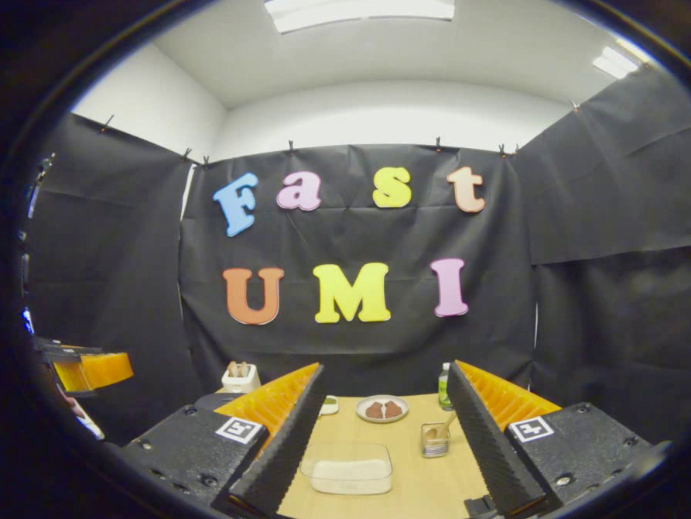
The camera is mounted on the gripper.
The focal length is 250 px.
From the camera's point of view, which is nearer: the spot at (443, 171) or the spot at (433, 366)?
the spot at (433, 366)

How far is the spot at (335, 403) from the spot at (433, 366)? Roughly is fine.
0.5 m

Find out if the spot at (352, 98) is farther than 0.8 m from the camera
yes

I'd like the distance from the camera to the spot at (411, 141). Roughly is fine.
1.4 m

